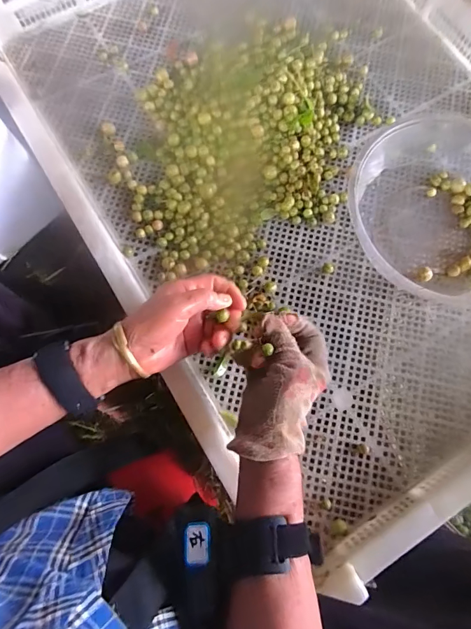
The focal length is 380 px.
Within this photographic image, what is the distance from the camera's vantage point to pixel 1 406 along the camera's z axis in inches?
12.14

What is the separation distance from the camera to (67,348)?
1.092 feet

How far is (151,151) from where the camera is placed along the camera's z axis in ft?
1.77

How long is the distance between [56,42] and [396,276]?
2.031 ft

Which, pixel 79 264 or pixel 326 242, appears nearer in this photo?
pixel 326 242

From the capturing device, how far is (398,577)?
1.158 feet

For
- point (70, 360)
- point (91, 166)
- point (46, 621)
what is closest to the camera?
point (46, 621)

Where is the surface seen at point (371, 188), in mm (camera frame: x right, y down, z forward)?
(182, -167, 502)

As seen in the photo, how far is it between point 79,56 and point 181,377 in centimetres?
53.2

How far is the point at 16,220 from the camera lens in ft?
1.93

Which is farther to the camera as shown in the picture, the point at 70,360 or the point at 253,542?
the point at 70,360

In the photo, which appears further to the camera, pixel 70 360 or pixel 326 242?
pixel 326 242

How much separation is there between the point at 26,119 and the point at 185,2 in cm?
33.2

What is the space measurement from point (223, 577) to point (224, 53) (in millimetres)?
656

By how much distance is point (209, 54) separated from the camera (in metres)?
0.59

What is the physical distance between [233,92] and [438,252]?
0.34 metres

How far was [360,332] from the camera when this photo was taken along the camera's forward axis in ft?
1.49

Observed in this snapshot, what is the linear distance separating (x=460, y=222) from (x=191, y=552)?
47.9cm

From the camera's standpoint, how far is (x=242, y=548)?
0.910 ft

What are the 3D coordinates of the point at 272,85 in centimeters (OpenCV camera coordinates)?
(5.1, -30.0, 51.1)

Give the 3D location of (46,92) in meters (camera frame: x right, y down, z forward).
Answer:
(-0.269, -0.319, 0.582)

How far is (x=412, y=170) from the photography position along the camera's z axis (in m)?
0.51

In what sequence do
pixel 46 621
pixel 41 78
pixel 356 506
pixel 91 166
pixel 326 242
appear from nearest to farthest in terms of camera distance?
pixel 46 621 < pixel 356 506 < pixel 326 242 < pixel 91 166 < pixel 41 78
